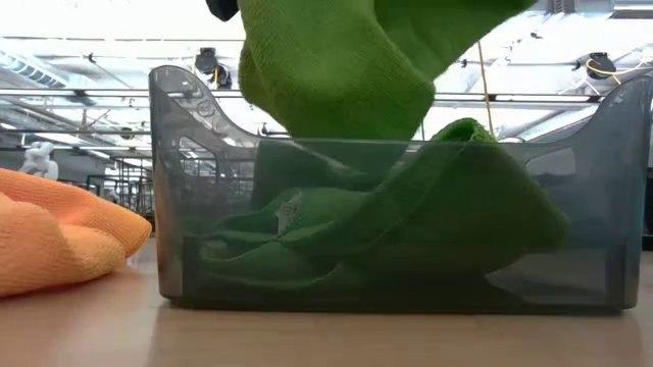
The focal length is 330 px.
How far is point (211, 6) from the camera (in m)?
0.260
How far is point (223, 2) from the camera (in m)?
0.254
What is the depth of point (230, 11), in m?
0.267
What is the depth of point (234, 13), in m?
0.272
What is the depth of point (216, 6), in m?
0.253
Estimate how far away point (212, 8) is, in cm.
26.2
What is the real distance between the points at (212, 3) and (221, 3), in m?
0.007
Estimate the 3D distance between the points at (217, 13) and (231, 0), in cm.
1.8
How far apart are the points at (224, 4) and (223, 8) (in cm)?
1.4
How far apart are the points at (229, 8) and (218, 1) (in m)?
0.019
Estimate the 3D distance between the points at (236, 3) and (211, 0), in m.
0.025
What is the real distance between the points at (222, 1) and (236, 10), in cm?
2.0
